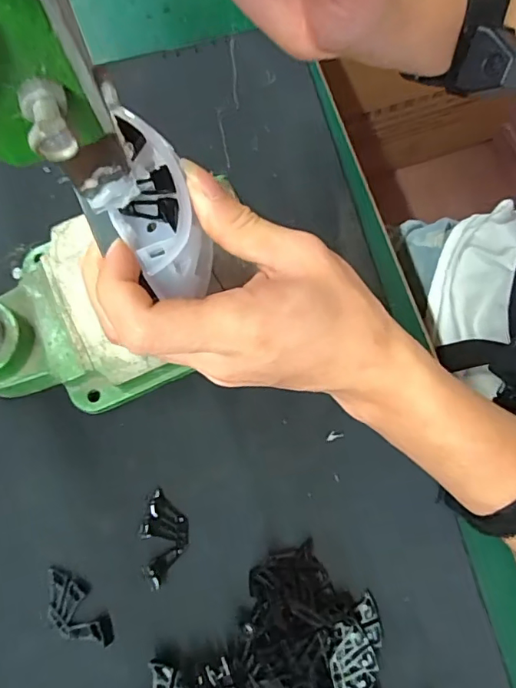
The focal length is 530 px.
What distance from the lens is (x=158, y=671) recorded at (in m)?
0.287

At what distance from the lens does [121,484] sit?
0.321m

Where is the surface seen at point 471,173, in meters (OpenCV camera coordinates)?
(0.479, -0.382, 1.187)

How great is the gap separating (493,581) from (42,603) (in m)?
0.263

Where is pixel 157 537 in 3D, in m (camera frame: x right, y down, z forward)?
(-0.060, 0.115, 0.314)

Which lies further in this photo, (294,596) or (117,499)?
(117,499)

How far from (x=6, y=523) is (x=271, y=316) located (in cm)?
22.7

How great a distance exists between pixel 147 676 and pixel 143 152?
275 mm

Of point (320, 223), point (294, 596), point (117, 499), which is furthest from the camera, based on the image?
point (320, 223)

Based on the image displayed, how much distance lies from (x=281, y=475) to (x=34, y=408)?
0.521 ft

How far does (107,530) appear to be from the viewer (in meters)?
0.316

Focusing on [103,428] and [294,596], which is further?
[103,428]

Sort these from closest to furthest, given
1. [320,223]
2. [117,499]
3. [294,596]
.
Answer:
1. [294,596]
2. [117,499]
3. [320,223]

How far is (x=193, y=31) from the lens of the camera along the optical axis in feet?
1.287

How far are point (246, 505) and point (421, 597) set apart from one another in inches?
4.49

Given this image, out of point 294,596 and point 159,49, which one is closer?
point 294,596

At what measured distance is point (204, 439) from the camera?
327 millimetres

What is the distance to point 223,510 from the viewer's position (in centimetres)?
31.6

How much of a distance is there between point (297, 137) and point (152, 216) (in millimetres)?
194

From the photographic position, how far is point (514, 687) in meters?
0.300

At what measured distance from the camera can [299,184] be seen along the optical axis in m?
0.369

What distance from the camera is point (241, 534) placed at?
31.3 cm

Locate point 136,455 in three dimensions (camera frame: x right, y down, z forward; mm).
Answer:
(-75, 69, 324)
